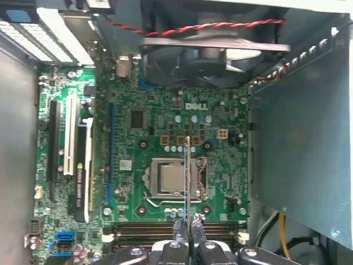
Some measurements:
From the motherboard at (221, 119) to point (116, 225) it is 6.8 in.
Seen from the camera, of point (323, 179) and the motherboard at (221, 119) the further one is the motherboard at (221, 119).
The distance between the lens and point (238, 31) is 5.4 in.
